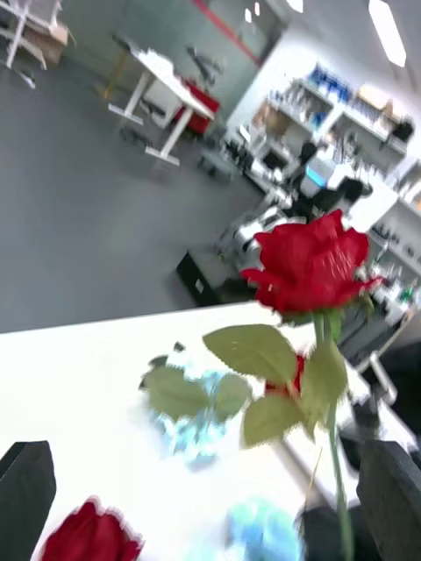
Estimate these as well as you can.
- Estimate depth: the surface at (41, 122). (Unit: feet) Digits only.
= 10.5
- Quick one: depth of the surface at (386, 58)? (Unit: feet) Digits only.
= 14.7
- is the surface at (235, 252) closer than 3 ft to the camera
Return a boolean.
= False
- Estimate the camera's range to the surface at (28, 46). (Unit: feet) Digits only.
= 13.2
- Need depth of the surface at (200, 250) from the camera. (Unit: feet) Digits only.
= 8.5
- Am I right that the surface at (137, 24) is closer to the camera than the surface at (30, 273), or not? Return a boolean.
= False
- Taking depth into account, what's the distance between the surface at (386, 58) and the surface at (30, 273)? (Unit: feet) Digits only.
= 16.9
